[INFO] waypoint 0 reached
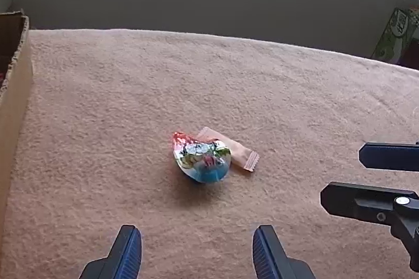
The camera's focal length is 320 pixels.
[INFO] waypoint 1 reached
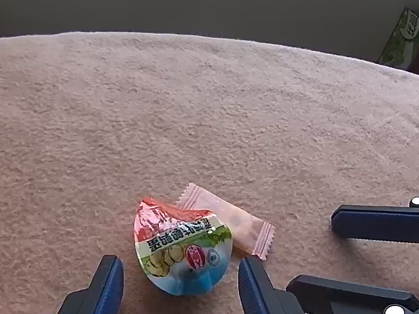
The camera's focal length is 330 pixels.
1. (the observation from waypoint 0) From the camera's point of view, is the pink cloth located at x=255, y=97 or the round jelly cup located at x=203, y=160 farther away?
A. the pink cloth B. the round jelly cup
A
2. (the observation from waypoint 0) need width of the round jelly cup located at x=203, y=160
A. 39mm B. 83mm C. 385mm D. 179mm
A
